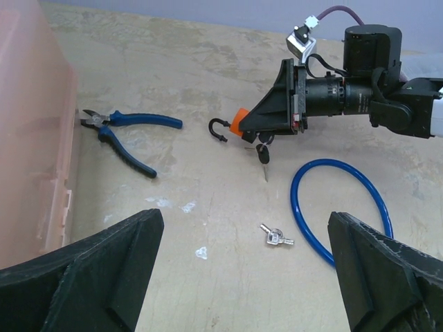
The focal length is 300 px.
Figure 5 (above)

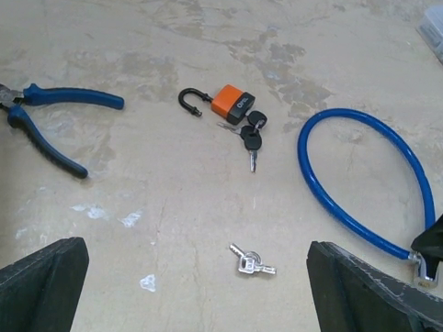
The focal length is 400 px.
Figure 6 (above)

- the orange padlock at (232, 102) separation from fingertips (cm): 37.1
